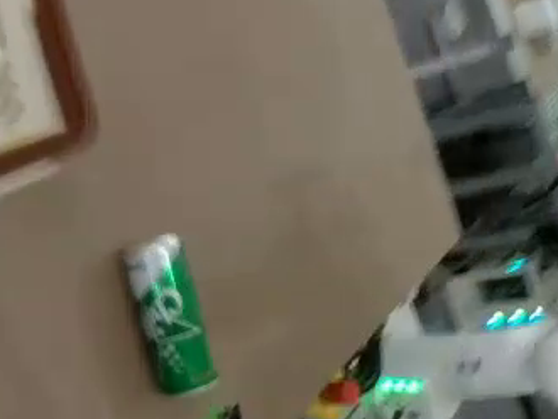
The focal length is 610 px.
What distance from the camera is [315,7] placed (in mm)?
846

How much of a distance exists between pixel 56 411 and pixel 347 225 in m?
0.47

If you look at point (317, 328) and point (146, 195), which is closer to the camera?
point (146, 195)

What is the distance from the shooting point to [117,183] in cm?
54.1

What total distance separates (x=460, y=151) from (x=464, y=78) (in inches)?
27.57

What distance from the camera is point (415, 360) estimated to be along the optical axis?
3.223 ft

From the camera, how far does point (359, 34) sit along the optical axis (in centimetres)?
92.7

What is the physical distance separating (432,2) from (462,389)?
3.33 m

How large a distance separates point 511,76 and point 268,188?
378.0cm

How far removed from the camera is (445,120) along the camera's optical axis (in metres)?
2.90

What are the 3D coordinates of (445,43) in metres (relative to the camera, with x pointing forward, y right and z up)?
(3.770, 1.052, 1.092)

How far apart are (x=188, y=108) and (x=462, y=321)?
281.8 cm

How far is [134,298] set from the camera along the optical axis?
53.2 cm

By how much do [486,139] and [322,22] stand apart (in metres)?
2.52

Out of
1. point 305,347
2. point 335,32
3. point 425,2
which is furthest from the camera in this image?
point 425,2

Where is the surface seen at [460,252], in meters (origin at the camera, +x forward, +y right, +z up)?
(3.171, 0.969, -0.228)

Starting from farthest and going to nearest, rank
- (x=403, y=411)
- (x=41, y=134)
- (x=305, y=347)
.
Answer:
(x=403, y=411) > (x=305, y=347) > (x=41, y=134)

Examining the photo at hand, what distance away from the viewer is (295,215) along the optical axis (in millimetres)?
725

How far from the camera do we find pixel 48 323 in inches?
18.18

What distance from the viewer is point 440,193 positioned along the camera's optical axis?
1.04m

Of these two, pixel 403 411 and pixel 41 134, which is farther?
pixel 403 411

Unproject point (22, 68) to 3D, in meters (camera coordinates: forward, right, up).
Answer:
(0.301, -0.137, 0.075)

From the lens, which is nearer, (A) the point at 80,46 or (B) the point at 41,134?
(B) the point at 41,134
